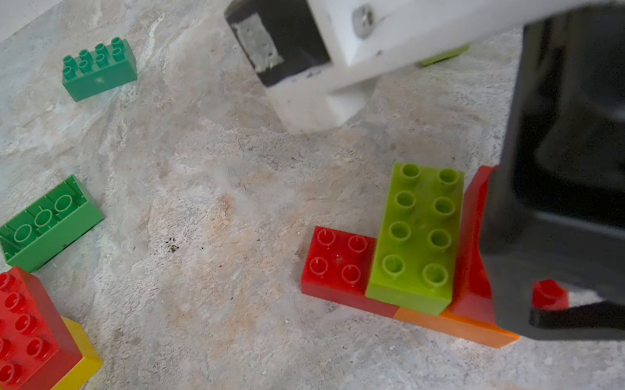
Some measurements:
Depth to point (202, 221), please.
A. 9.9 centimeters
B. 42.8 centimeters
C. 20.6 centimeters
C
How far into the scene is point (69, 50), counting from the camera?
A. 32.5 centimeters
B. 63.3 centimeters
A
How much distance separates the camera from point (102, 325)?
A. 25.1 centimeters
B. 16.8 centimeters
B
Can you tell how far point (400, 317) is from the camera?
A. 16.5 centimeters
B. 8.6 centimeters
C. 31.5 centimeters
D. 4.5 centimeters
A
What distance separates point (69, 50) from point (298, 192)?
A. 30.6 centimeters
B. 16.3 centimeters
A
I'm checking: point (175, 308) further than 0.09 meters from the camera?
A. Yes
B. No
A
